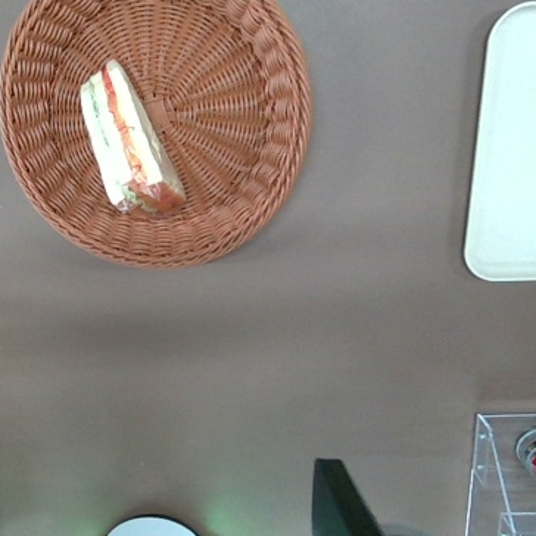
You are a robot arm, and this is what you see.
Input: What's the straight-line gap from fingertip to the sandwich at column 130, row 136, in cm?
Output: Right now, the sandwich at column 130, row 136 is 39.3 centimeters from the gripper tips.
